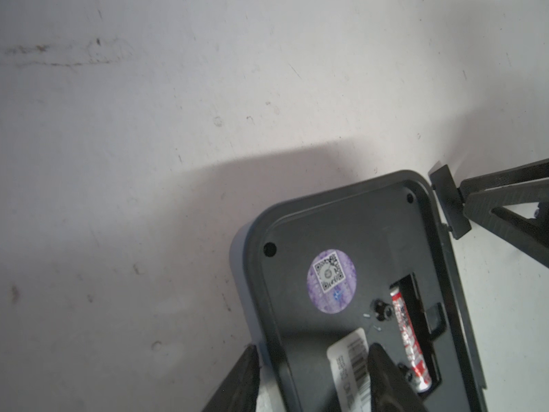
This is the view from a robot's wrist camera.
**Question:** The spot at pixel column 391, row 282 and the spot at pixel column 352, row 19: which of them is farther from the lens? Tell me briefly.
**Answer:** The spot at pixel column 352, row 19 lies farther out.

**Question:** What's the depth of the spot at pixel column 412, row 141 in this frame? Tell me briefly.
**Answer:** Maybe 15.8 cm.

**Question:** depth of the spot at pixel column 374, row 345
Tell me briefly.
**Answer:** Depth: 8.4 cm.

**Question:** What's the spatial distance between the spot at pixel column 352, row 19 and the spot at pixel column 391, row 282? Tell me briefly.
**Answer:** Looks like 15.7 cm.

